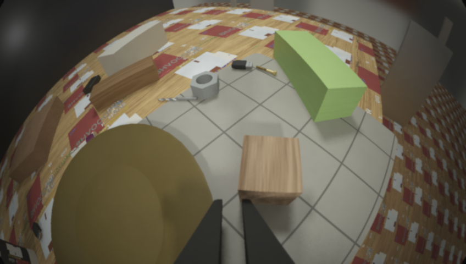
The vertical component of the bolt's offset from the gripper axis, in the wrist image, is 76 millimeters up.
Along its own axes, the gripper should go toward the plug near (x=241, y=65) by 15 millimeters to the right and 84 millimeters up.
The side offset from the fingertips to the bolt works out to 50 millimeters to the right.
